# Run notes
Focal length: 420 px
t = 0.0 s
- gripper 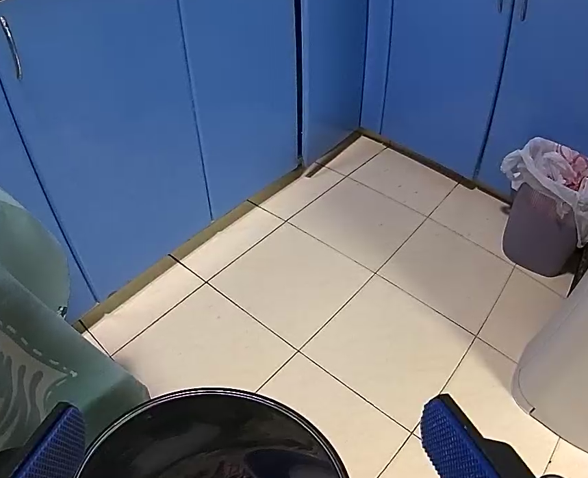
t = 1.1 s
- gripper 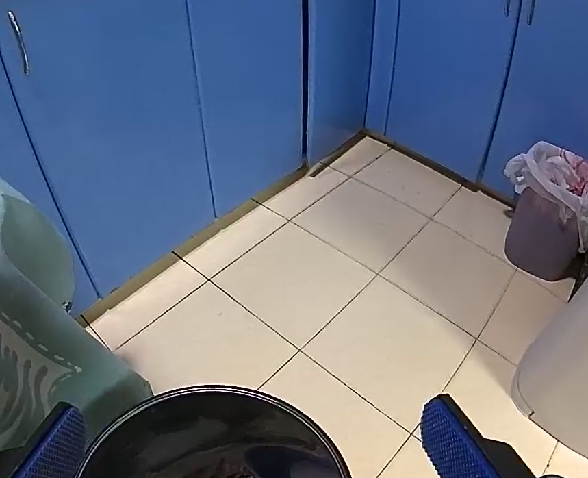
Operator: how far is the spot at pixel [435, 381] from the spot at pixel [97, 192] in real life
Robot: 79.9 centimeters.
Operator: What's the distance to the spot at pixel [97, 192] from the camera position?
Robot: 77.1 centimeters.
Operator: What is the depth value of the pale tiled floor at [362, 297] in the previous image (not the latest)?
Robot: 98.4 centimeters.
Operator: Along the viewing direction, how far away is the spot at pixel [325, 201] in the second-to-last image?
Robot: 125.3 centimeters.
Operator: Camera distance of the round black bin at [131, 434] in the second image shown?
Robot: 31.3 centimeters.
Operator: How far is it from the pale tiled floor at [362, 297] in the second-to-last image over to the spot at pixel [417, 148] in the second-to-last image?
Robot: 66.4 centimeters.
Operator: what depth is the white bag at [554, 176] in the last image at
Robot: 91.0 centimeters.
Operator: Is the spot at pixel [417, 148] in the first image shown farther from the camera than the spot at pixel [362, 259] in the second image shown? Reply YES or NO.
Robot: YES.
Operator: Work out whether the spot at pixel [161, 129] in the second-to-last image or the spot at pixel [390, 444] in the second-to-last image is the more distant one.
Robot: The spot at pixel [161, 129] in the second-to-last image.
